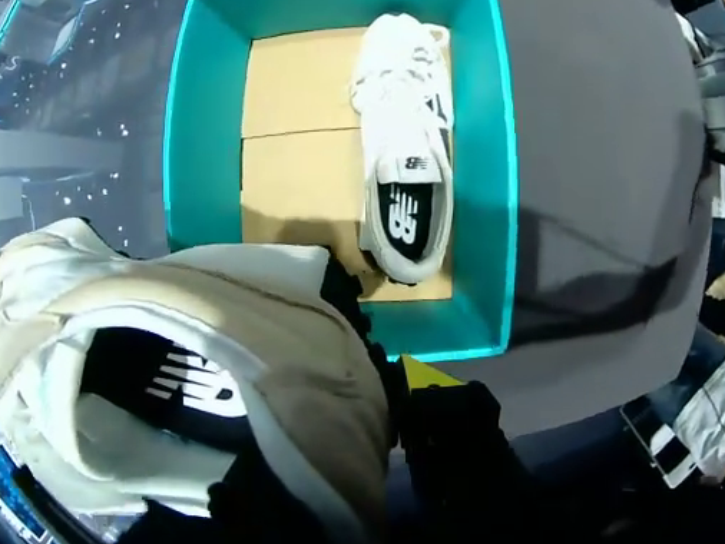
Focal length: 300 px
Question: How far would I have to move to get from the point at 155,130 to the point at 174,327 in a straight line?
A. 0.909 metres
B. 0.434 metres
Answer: B

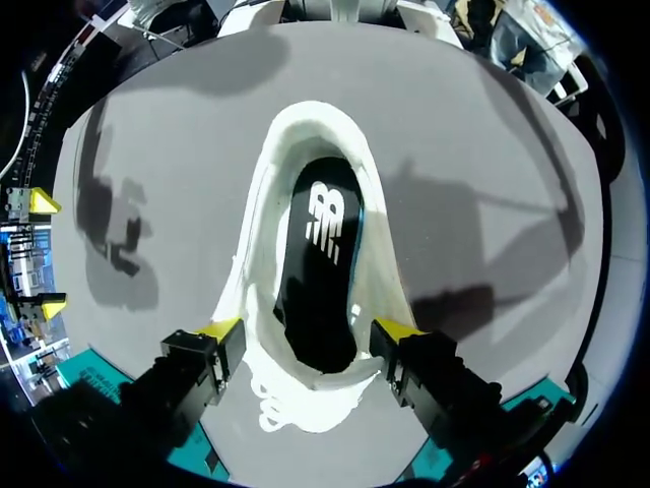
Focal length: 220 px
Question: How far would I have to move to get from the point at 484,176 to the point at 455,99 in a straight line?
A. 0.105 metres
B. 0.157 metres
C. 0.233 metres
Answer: A

